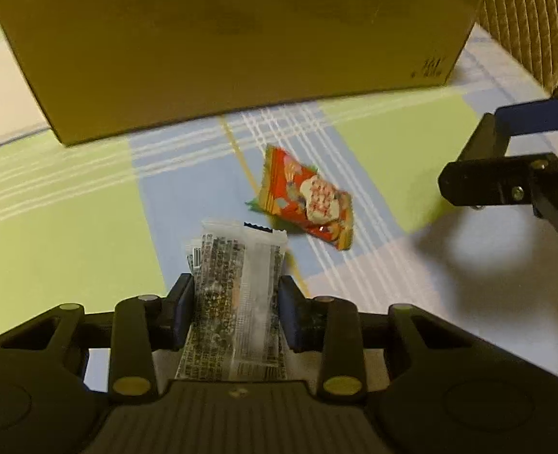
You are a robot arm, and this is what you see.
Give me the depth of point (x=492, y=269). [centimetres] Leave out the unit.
21.7
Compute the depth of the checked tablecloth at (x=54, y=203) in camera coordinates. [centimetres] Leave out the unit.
20.6
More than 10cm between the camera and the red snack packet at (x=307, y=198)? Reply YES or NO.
YES
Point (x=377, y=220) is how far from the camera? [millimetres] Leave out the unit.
226
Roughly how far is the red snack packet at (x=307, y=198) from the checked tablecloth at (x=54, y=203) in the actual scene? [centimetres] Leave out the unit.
16.4
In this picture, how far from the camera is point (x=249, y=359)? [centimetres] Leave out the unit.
13.5
